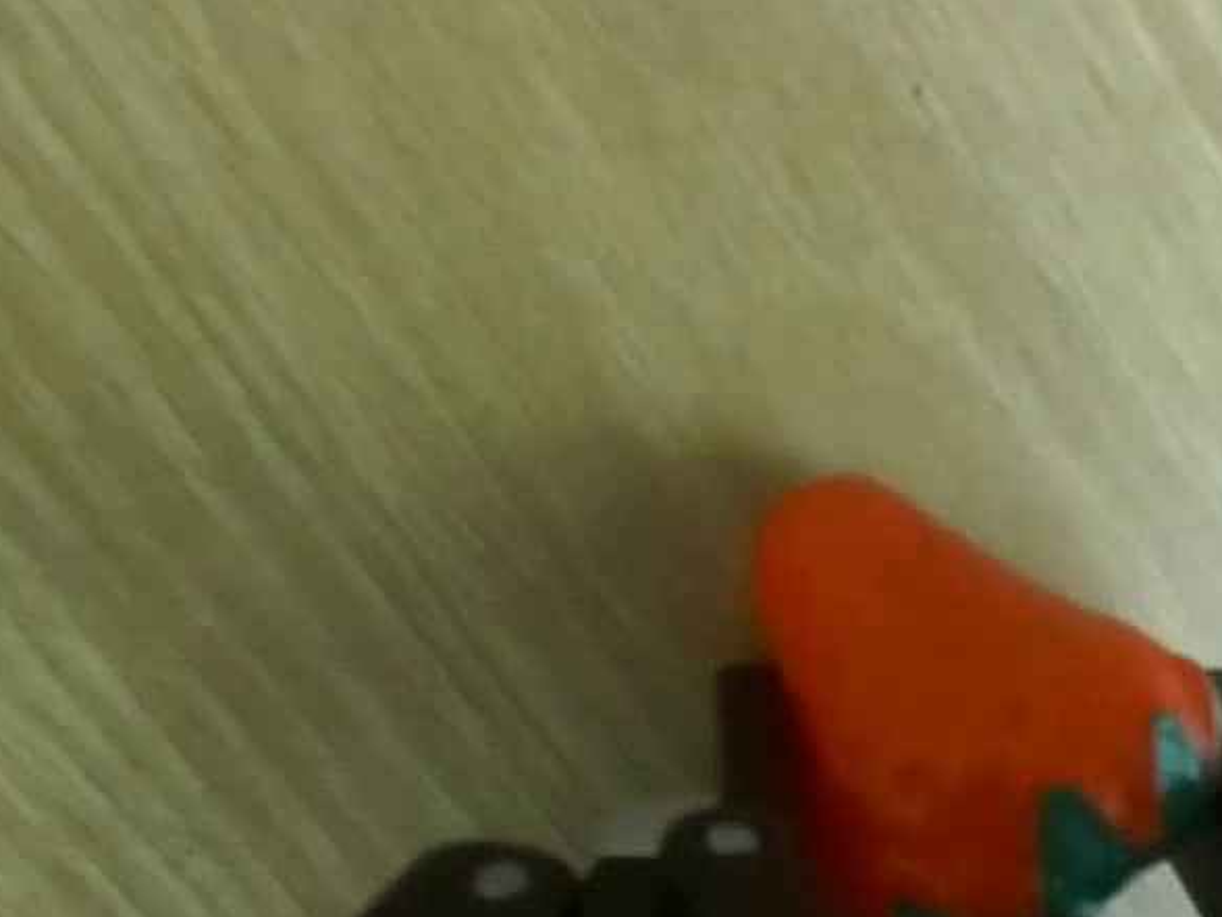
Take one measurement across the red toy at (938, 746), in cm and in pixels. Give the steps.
Physical size ~ 4.3 cm
Endpoints: (761, 646), (1146, 864)
Apparent size = sqrt((1146 - 761)**2 + (864 - 646)**2) = 442 px
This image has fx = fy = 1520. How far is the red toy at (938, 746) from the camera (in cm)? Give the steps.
Distance from the camera = focal length * physical size / apparent size = 1520 * 4.3 / 442 = 14.8 cm
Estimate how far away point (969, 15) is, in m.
0.159
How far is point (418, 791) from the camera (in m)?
0.165
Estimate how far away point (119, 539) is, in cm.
15.3
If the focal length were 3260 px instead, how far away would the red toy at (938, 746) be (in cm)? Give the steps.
Distance from the camera = focal length * physical size / apparent size = 3260 * 4.3 / 442 = 31.7 cm
